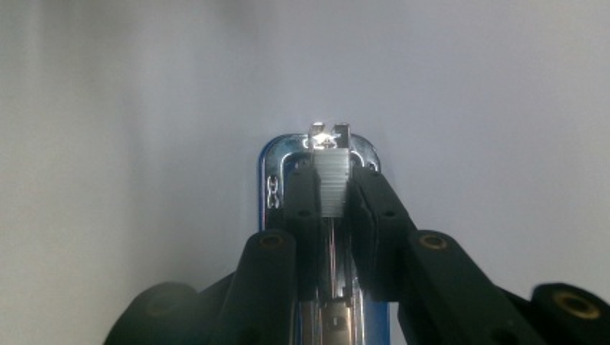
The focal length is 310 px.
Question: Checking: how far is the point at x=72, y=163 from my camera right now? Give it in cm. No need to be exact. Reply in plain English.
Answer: The point at x=72, y=163 has a depth from the camera of 15 cm.

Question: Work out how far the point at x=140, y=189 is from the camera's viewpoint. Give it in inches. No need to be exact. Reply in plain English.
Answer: The estimated depth of the point at x=140, y=189 from the camera is 6 in.

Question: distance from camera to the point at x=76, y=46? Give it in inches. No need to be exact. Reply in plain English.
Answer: In this image, the depth of the point at x=76, y=46 is roughly 6 in.

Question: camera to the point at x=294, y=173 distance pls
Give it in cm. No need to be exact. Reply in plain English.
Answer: Along the camera's viewing axis, the point at x=294, y=173 is 9 cm out.

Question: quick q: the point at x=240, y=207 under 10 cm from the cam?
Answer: no

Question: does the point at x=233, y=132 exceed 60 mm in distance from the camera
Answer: yes

